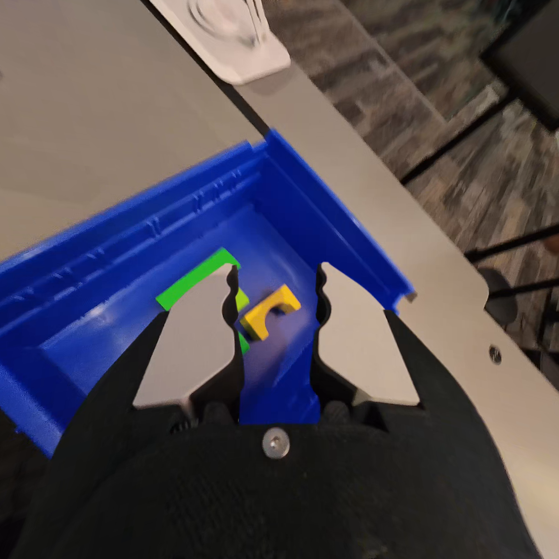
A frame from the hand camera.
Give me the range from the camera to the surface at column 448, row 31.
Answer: 2.8 metres
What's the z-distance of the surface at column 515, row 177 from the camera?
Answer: 2.3 metres
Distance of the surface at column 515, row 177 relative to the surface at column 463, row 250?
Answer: 1.4 metres
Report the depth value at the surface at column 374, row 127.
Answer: 1.7 metres
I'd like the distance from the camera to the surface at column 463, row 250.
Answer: 1.6 metres
